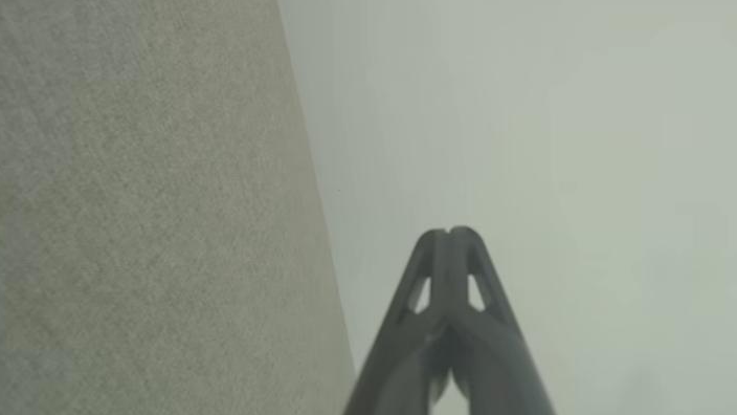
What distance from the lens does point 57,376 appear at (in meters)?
0.19

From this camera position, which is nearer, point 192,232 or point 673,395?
point 192,232

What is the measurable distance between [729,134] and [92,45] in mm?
665

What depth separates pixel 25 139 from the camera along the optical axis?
6.86 inches

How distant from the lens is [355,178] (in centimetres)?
71.3

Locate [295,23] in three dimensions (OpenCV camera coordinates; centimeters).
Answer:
(-8.0, -20.8, 60.3)

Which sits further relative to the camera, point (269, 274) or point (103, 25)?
point (269, 274)

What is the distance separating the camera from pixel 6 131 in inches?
6.63

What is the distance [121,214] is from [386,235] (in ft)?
1.84

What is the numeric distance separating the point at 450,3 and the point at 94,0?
0.43m

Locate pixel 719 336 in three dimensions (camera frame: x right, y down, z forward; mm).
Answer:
(583, 219, 757)

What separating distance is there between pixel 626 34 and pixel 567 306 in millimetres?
435

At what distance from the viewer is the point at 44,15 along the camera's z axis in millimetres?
179

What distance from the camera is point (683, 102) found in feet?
1.85

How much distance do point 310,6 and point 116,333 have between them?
0.47 metres

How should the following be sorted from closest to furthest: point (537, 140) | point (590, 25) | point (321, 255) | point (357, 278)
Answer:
point (321, 255), point (590, 25), point (537, 140), point (357, 278)

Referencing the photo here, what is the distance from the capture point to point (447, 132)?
647 millimetres

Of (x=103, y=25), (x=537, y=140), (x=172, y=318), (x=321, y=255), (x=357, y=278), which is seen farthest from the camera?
(x=357, y=278)

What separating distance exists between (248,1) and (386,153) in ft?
1.26

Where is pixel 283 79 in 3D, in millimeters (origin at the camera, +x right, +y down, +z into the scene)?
(-56, -86, 359)

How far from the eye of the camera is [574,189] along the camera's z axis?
65.8cm

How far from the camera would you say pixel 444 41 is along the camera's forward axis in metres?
0.58

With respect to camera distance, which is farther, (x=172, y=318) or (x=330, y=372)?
(x=330, y=372)
